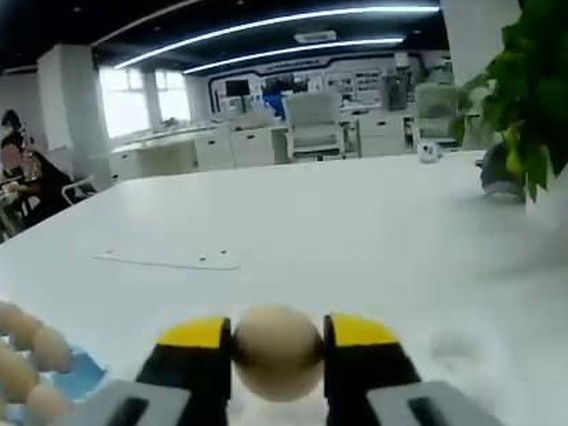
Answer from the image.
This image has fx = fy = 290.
Let me know the depth of the point at (491, 110). Report lengths in cm. Just the number.
31.0
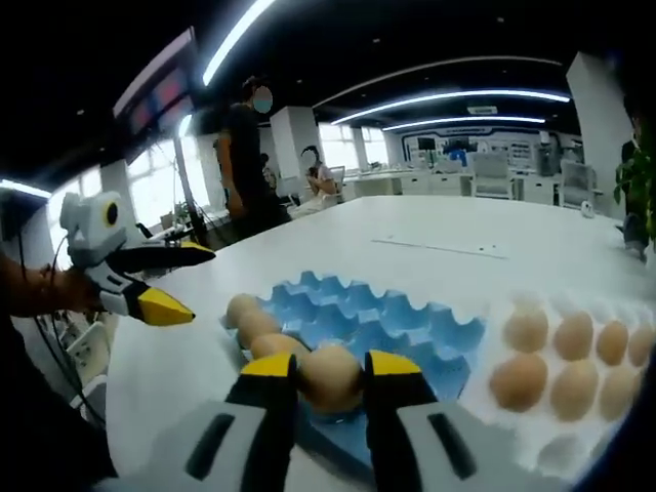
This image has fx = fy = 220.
Let me know the depth of the point at (196, 233). Report lengths in cm. Just the number.
74.4
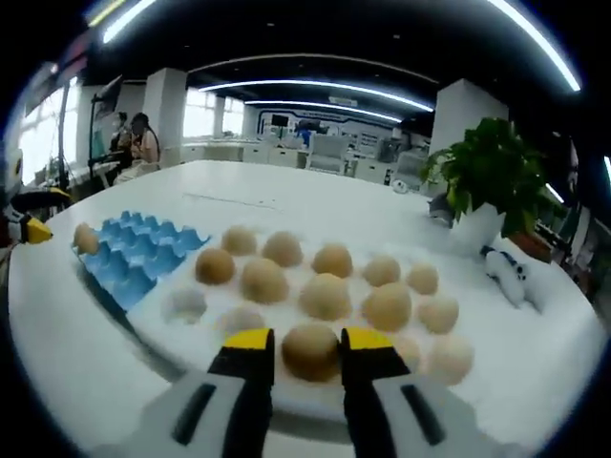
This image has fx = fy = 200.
Let me know the depth of the point at (324, 69). Report lengths in cm. Just the number.
311.6
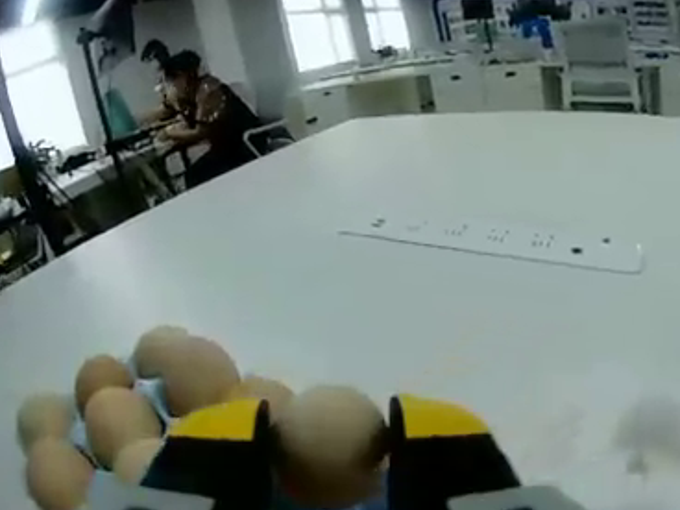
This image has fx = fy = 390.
Let me know the depth of the point at (121, 159). Report lengths in cm. Just the number.
163.8
